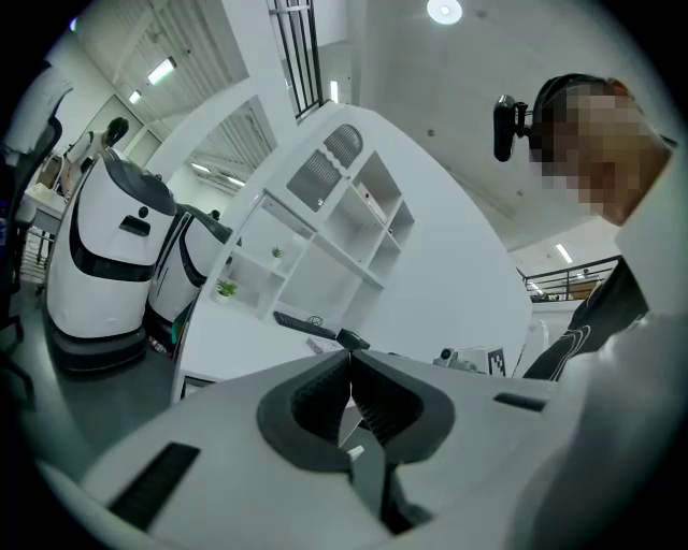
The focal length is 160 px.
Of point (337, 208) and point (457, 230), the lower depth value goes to point (337, 208).
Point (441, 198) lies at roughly 152.0 cm from the camera.
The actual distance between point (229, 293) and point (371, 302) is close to 91.4 cm.
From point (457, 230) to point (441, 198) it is 40.4 cm.
